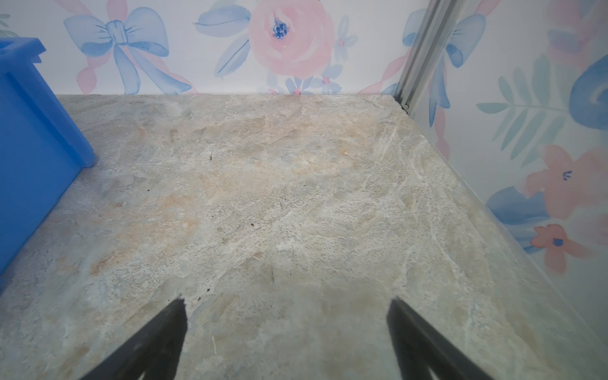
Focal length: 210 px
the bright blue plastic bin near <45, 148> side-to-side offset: left by 0.23 metres
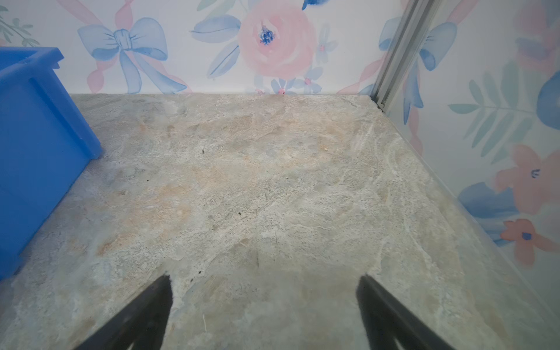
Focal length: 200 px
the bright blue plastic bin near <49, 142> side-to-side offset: left by 0.22 metres
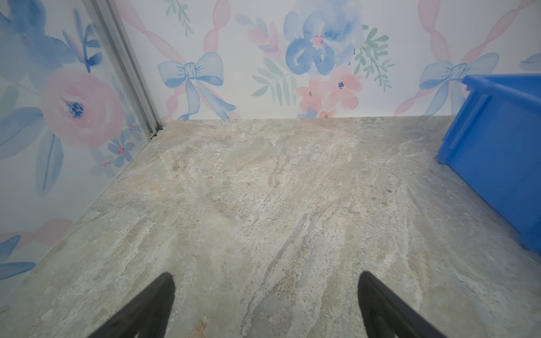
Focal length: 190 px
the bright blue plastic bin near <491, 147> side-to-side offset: right by 0.28 metres
